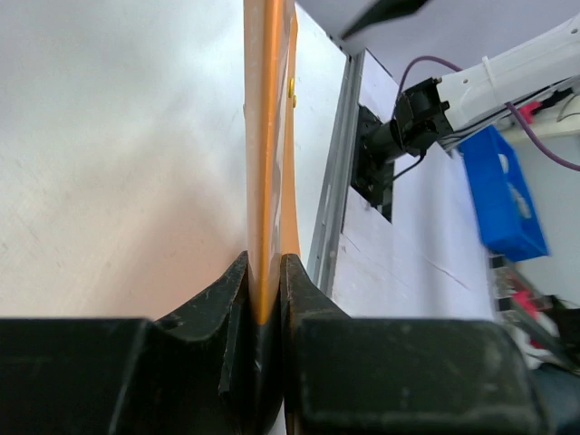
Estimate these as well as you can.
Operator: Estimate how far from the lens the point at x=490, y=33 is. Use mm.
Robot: About 701 millimetres.
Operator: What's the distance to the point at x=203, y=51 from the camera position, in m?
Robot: About 0.449 metres.
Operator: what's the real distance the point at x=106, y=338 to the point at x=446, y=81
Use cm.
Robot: Straight line: 57.0 centimetres.
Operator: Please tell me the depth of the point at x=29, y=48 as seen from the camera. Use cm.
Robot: About 30.8 centimetres from the camera.
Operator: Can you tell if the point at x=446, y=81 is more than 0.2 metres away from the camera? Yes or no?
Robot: yes
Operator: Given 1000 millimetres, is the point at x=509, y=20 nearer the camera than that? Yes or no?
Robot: yes
